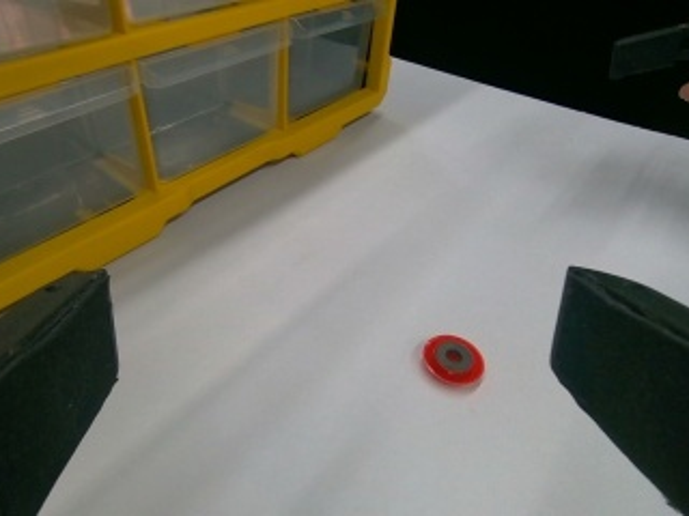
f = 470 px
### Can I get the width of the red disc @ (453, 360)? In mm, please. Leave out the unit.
28

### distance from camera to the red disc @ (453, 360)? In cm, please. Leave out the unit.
22.8

